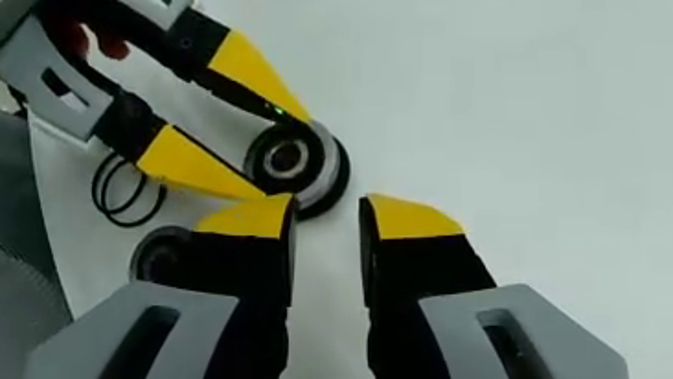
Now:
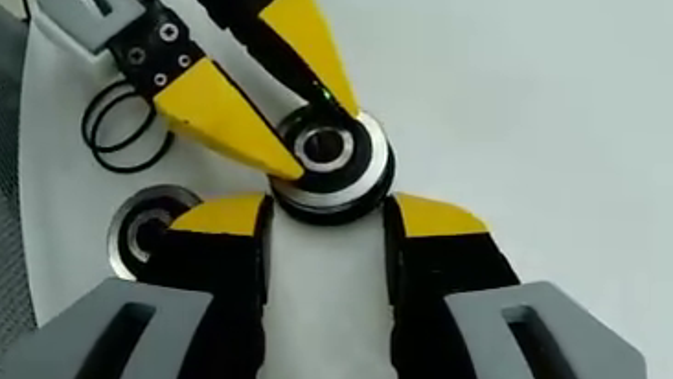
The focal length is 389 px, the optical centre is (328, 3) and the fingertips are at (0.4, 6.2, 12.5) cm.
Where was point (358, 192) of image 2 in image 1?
[315, 191]
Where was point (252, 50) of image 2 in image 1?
[216, 92]
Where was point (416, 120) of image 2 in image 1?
[365, 115]
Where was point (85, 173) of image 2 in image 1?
[104, 233]
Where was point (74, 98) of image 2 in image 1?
[80, 175]
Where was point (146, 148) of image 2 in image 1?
[146, 201]
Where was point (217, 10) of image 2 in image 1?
[180, 68]
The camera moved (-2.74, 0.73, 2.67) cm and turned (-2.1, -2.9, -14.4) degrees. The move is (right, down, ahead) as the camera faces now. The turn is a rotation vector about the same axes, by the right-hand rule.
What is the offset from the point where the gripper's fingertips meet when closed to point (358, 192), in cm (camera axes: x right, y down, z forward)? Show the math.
Match in image 1: (315, 191)
Lens distortion: too large to triangulate
Depth ~ 10.9 cm
Right of the camera ~ 0.9 cm
Down from the camera ~ 5.8 cm
From the fingertips = (right, down, depth) - fingertips = (0.9, 5.8, 10.9) - (0.4, 6.2, 12.5) = (0.5, -0.4, -1.6) cm
Between the fingers? yes
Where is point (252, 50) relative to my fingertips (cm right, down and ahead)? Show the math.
Match in image 1: (216, 92)
Lens distortion: too large to triangulate
Depth ~ 13.3 cm
Right of the camera = (x - centre x) * depth / focal length = (252 - 328) * 13.3 / 389 = -2.6 cm
Down from the camera = (y - centre y) * depth / focal length = (50 - 3) * 13.3 / 389 = 1.6 cm
From the fingertips = (right, down, depth) - fingertips = (-2.6, 1.6, 13.3) - (0.4, 6.2, 12.5) = (-3.0, -4.6, 0.8) cm
Between the fingers? no
